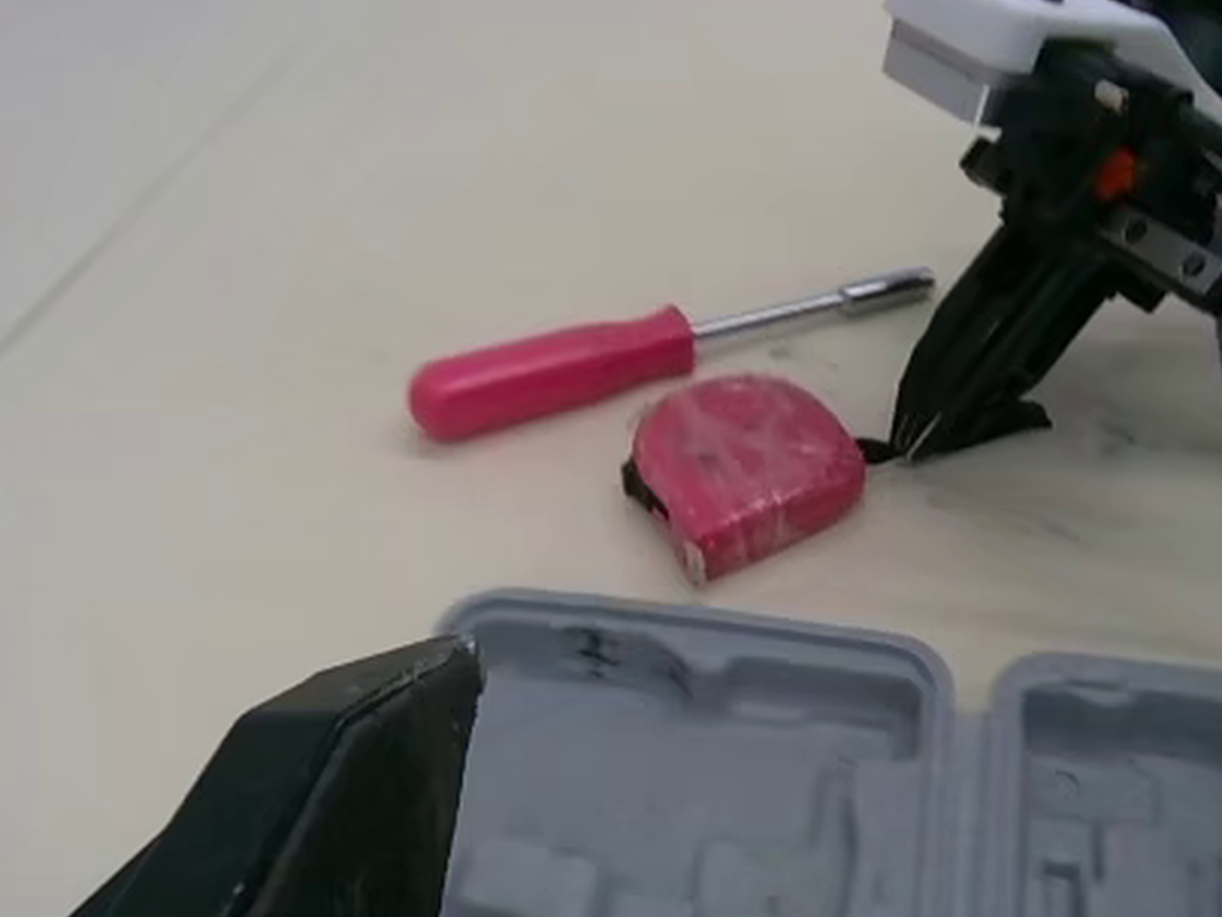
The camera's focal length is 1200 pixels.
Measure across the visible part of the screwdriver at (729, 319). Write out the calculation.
Real size ≈ 16.7 cm
Endpoints: (410, 411), (916, 266)
Size in pixels = √((916 − 410)² + (411 − 266)²) = 526 px
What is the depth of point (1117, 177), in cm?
27.5
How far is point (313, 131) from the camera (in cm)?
47.1
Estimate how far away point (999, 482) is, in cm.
33.2
